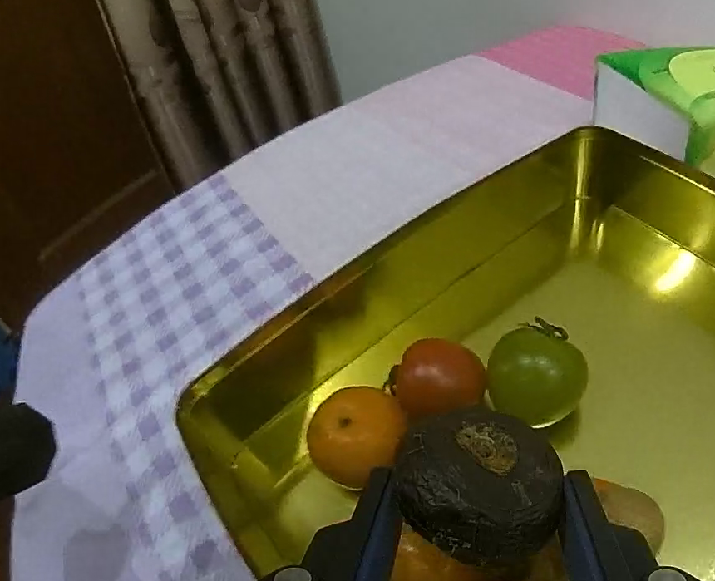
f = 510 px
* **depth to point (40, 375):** 11.7 in
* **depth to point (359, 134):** 14.7 in
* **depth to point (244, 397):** 7.7 in
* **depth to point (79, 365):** 11.4 in
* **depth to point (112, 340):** 11.5 in
